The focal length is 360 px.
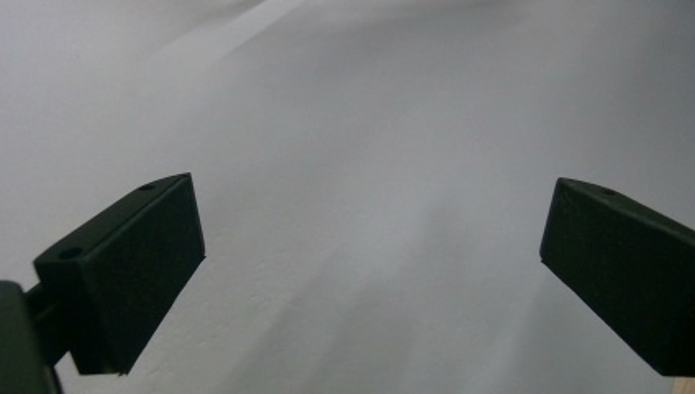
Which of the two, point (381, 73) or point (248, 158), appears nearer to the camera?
point (248, 158)

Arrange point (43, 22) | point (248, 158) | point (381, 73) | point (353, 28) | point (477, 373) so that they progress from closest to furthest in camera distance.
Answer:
point (477, 373)
point (248, 158)
point (381, 73)
point (353, 28)
point (43, 22)

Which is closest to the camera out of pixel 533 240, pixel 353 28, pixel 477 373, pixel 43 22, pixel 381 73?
pixel 477 373

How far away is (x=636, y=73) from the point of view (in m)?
0.20

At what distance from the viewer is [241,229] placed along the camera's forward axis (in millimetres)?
155

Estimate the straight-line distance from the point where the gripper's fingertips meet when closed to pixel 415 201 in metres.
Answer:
0.05

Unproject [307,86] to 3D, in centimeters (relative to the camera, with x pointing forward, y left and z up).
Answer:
(20.4, 2.2, 6.3)

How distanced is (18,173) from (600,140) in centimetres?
29.4

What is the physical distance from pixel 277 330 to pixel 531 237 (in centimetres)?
10.8

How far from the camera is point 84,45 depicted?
0.793 feet

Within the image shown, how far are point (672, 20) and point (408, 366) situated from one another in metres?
0.27

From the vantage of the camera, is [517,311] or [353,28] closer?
[517,311]

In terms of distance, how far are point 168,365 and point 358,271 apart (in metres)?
0.08

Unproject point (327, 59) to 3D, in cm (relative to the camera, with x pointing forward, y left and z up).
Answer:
(21.6, 1.1, 8.3)

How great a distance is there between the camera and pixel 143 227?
7.0cm

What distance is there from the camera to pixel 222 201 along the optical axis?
0.16m

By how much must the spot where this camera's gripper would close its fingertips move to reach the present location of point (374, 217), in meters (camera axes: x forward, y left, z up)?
(0.043, -0.002, -0.003)

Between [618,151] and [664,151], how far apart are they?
0.068 ft

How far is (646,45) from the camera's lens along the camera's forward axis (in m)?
0.21

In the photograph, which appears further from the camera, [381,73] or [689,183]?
[381,73]

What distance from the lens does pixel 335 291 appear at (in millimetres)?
138

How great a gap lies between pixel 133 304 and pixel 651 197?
0.20 metres

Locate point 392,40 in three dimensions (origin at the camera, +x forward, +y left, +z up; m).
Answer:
(0.223, -0.030, 0.098)

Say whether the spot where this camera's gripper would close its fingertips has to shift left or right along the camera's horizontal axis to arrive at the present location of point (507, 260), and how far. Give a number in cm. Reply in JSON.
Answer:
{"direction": "right", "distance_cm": 5.4}

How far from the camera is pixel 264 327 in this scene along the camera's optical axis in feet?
0.43

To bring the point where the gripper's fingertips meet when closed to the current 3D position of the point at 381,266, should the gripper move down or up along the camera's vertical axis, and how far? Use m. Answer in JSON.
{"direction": "down", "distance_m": 0.021}

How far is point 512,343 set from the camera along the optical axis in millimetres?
124
